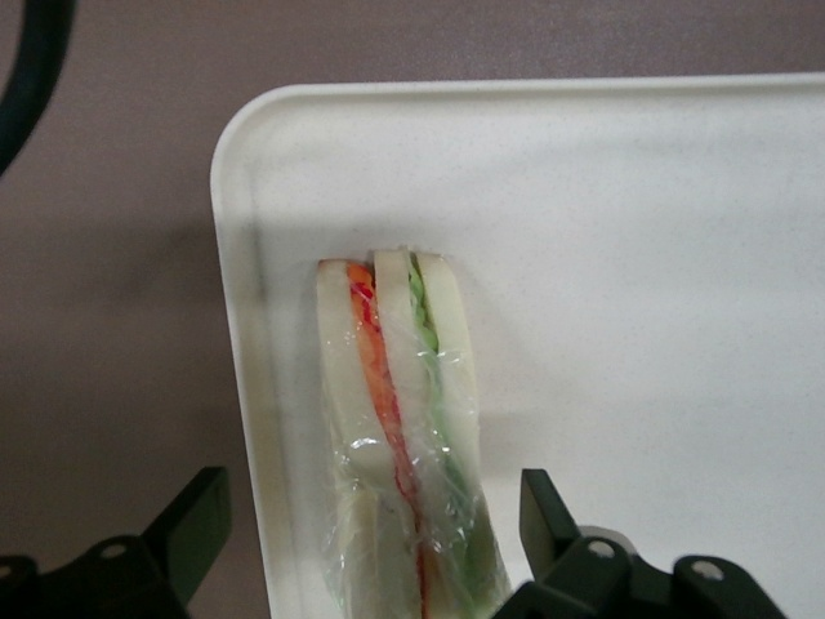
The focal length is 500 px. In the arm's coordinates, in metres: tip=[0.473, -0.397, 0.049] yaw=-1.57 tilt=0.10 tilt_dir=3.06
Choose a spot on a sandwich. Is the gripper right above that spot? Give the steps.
Sandwich: pixel (406, 432)
Going straight down, the gripper lands at: (378, 476)
Offset right in the image ≈ 0.010 m
Offset up in the image ≈ 0.020 m
Image right, in the arm's axes = (cos(yaw), sin(yaw)) = (cos(-1.57), sin(-1.57)) = (0.001, -1.000)
Image up, in the arm's axes = (-sin(yaw), cos(yaw)) = (1.000, 0.001)
Move = offset right · image right + offset up · image up = 0.010 · (0.001, -1.000) + 0.020 · (1.000, 0.001) = (0.020, -0.010) m
Target = tip + move = (0.473, -0.397) + (0.020, -0.010) = (0.493, -0.407) m
Length of the move = √(0.020² + (-0.010)²) = 0.022 m
Lined up (within 0.02 m)? 0.022 ≥ 0.02, so no
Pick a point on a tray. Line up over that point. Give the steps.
Tray: pixel (643, 232)
Going straight down, the gripper lands at: (378, 476)
Offset right in the image ≈ 0.098 m
Offset up in the image ≈ 0.074 m
Image right, in the arm's axes = (cos(yaw), sin(yaw)) = (cos(-1.57), sin(-1.57)) = (0.001, -1.000)
Image up, in the arm's axes = (-sin(yaw), cos(yaw)) = (1.000, 0.001)
Move = offset right · image right + offset up · image up = 0.098 · (0.001, -1.000) + 0.074 · (1.000, 0.001) = (0.074, -0.098) m
Target = tip + move = (0.473, -0.397) + (0.074, -0.098) = (0.547, -0.495) m
Length of the move = √(0.074² + (-0.098)²) = 0.123 m
Lined up before moving (within 0.02 m)? 0.123 ≥ 0.02, so no
